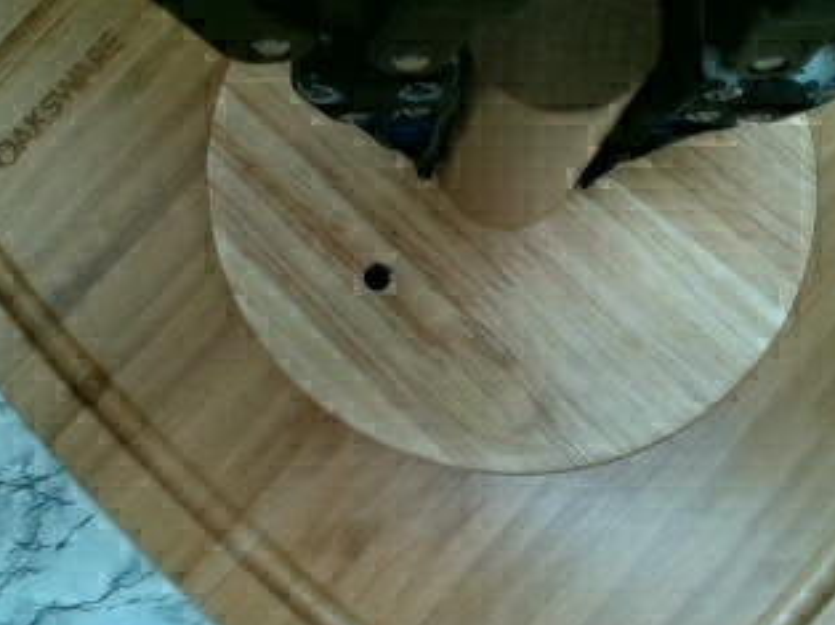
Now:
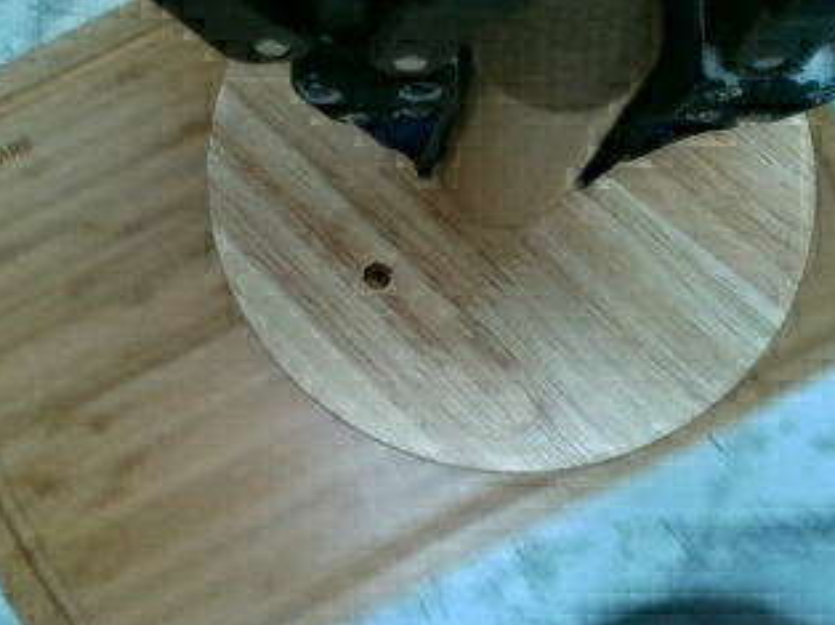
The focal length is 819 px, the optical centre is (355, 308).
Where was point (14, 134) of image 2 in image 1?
[89, 37]
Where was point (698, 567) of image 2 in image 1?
out of view
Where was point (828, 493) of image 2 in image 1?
out of view
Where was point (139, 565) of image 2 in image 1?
[545, 611]
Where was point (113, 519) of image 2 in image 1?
[474, 555]
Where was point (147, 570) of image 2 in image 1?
[561, 614]
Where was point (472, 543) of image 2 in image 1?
out of view
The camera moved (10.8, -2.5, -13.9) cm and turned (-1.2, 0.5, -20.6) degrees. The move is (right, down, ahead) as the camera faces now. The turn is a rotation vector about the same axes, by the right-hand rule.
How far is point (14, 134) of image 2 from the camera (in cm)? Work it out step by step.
Match in image 1: (89, 37)
Lens distortion: small
Without the rotation = (89, 37) rotated by (1.2, -0.5, 20.6) degrees = (196, -61)
Parallax in y = -61 - 134 = -195 px
Pixels from centre = -61 - 308 = -369 px
Depth = (focal length · move down - pixels from centre · move ahead) / parallax = (819 · (-2.5) - (-369) · (-13.9)) / (-195) = (-2047.5 - 5129.1) / (-195) = -7176.6 / (-195) = 36.8 cm
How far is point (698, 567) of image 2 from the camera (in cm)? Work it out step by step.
Match in image 1: out of view, so can't triangulate
Estimated depth ≈ 36.4 cm
